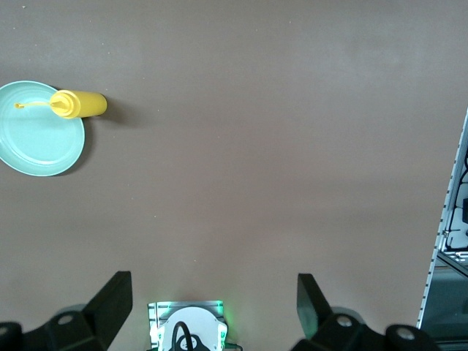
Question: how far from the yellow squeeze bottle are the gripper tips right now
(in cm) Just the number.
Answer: 44.1

